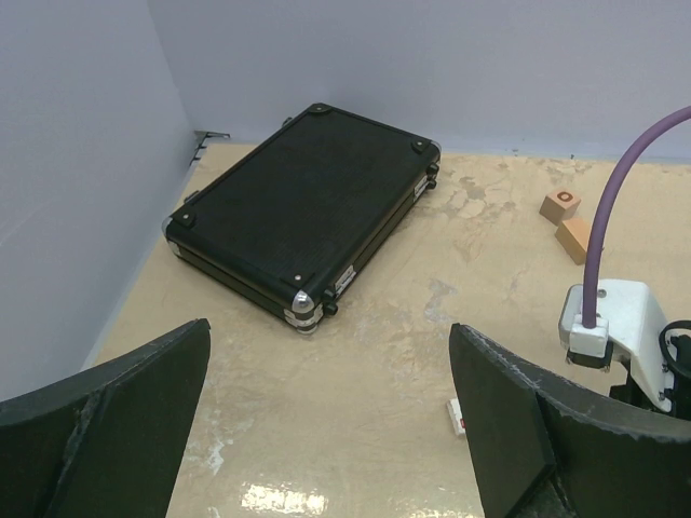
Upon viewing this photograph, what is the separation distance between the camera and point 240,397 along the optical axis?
396mm

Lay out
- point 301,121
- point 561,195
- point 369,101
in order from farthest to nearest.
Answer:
point 369,101 → point 301,121 → point 561,195

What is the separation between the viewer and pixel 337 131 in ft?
1.821

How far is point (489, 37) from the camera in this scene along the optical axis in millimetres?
521

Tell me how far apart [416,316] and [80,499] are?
0.388 meters

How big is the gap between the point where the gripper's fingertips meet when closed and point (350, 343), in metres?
0.286

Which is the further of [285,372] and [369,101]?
[369,101]

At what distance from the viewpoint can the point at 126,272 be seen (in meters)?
0.521

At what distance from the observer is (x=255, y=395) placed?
15.62 inches

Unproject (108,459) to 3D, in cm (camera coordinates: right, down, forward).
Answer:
(-4.9, 4.0, 8.4)

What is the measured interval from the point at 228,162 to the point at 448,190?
32.4 cm

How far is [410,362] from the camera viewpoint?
41.3 cm

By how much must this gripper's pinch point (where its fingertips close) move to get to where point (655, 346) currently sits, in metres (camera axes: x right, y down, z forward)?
(0.196, 0.028, 0.109)

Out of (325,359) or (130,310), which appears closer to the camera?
(325,359)

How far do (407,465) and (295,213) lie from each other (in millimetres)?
272

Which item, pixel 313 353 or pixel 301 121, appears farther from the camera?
pixel 301 121

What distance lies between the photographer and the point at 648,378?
24.6 centimetres

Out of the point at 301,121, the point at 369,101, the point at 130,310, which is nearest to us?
the point at 130,310

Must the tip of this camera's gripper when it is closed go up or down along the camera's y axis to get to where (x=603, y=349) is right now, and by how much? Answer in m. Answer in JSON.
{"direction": "down", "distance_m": 0.026}

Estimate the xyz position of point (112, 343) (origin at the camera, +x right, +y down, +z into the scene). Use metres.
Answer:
(-0.250, 0.085, 0.435)

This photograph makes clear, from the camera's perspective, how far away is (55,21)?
0.400 meters

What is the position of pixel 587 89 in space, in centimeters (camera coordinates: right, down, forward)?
(31.4, -23.1, 55.5)

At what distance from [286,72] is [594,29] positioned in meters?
0.395

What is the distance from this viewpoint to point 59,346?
1.389 ft

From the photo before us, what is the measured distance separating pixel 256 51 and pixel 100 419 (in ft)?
1.945

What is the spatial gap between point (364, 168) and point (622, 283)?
31.3 cm

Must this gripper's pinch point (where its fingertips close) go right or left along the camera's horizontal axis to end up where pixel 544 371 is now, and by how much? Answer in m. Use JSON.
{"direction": "right", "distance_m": 0.054}
